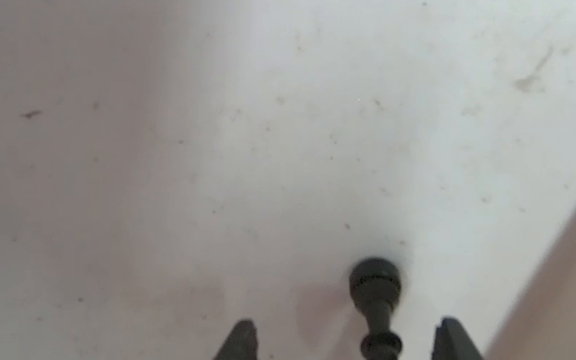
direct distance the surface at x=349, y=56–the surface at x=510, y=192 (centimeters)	5
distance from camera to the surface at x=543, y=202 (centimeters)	10
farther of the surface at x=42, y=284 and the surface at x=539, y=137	surface at x=42, y=284
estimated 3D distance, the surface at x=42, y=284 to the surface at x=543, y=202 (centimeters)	12
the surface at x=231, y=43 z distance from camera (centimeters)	9
